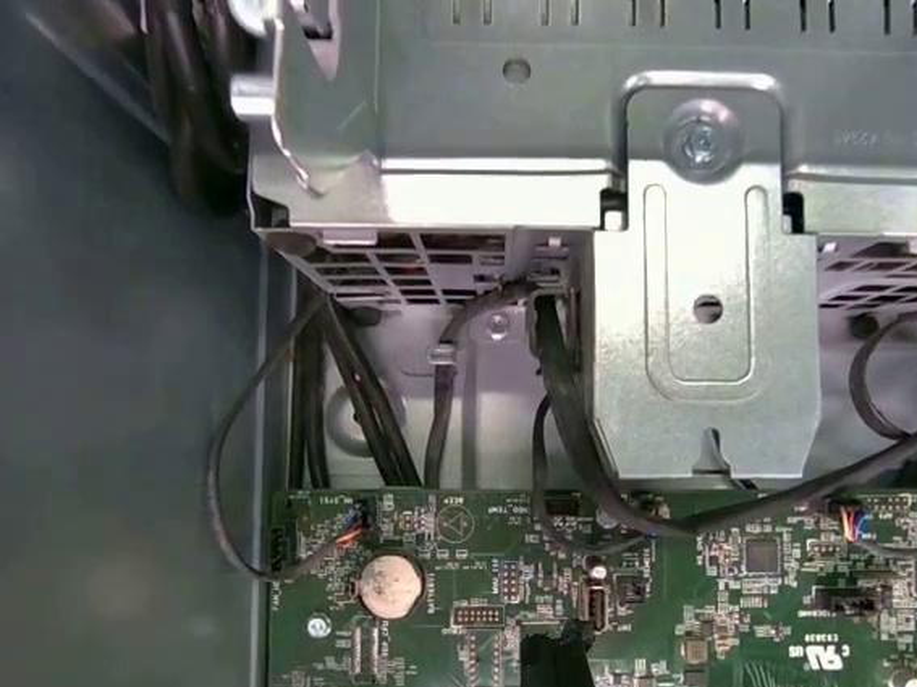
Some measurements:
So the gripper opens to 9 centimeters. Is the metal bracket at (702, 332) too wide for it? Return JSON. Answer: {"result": false}
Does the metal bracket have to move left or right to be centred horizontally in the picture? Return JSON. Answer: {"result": "left"}
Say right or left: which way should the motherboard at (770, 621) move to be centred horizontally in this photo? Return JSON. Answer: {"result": "left"}
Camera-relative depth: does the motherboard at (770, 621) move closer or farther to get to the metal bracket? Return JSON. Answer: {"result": "closer"}
